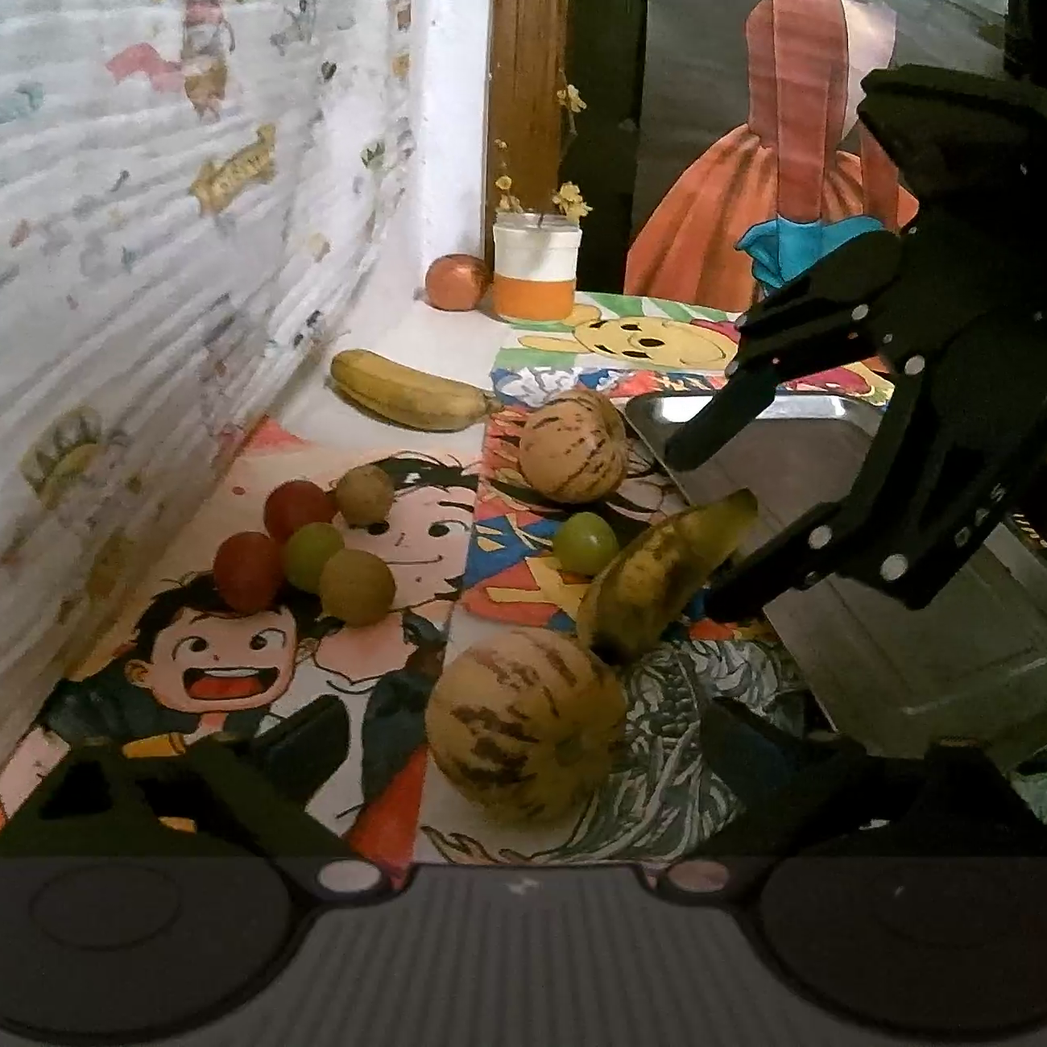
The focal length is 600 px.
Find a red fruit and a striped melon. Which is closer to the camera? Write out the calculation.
Red fruit: pixel (247, 561), depth ≈ 20.5 cm
Striped melon: pixel (525, 718), depth ≈ 12.9 cm
Compare the depths: 12.9 < 20.5
Closer to the camera: striped melon
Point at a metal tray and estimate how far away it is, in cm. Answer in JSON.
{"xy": [1003, 660], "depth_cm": 20.6}
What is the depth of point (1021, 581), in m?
0.246
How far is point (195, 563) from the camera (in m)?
0.226
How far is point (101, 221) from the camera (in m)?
0.125
